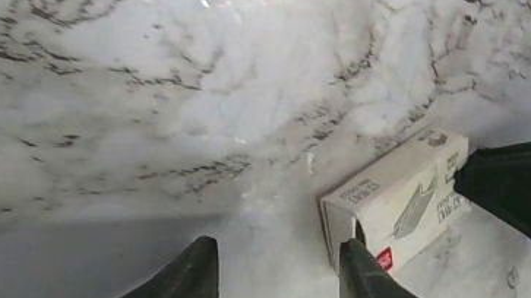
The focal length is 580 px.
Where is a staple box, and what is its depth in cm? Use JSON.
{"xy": [394, 203], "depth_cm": 17.6}
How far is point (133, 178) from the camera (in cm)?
13.9
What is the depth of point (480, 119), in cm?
21.9
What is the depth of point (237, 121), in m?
0.153
